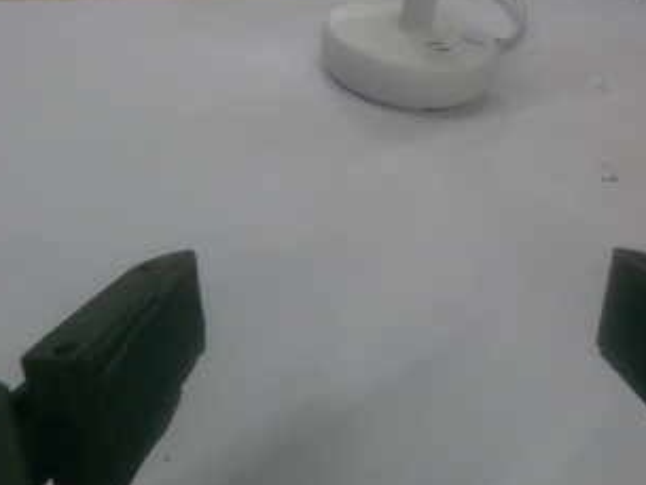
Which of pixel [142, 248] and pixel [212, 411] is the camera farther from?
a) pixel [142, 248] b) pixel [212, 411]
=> a)
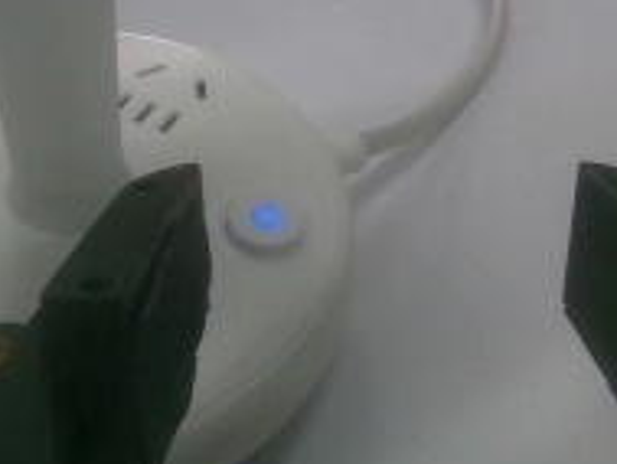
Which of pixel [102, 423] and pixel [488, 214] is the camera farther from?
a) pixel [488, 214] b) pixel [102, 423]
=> a)
